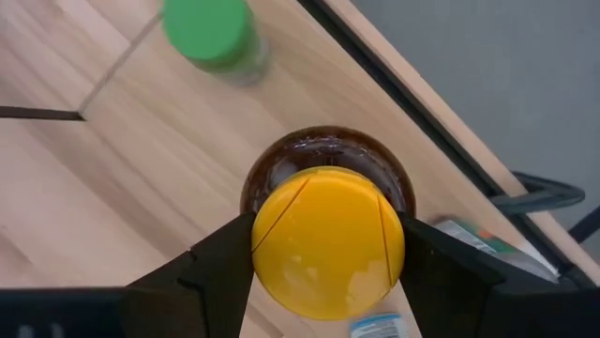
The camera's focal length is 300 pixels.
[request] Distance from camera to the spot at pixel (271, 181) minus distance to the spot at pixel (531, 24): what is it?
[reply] about -0.959 m
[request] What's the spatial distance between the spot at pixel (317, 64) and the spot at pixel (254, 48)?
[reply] about 0.081 m
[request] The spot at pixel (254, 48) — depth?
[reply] about 0.182 m
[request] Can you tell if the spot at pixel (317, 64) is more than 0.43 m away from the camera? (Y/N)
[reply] N
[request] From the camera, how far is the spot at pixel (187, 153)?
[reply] about 0.266 m
